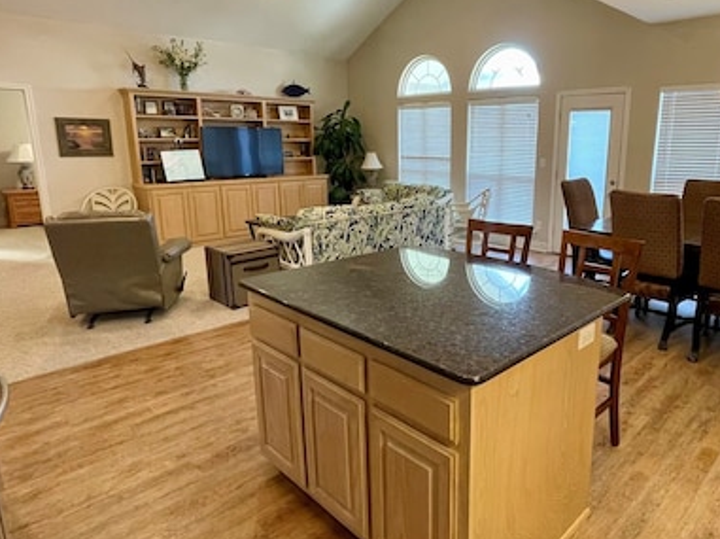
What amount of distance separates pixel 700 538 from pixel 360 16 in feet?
25.4

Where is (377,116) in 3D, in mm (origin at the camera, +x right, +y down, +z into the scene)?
(354, -2622, 8379)

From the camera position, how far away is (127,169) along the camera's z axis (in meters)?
7.28

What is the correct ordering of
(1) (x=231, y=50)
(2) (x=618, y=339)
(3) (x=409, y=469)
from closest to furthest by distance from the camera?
(3) (x=409, y=469)
(2) (x=618, y=339)
(1) (x=231, y=50)

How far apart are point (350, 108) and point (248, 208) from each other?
269cm

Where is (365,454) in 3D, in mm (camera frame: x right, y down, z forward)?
(36, 605, 1683)

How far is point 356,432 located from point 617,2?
4430 mm

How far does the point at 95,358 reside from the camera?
12.3 feet

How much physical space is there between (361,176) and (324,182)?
0.68 meters

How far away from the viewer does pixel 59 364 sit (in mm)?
3675

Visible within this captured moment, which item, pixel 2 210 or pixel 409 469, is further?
pixel 2 210

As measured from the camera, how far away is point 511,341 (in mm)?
1405

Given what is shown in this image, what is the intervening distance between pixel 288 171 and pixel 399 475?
295 inches

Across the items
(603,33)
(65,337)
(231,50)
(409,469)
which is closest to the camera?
(409,469)

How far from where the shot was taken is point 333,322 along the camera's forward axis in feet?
5.36

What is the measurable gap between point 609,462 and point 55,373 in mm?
3341

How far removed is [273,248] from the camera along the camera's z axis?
186 inches

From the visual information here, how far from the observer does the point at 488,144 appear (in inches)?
264

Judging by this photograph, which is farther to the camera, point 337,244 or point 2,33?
point 2,33

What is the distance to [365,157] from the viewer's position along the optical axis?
8.46m

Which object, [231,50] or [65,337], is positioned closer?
[65,337]

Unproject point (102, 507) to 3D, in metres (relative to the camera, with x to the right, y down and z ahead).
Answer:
(-1.02, 0.97, 2.29)

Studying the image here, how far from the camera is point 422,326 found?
5.11 feet
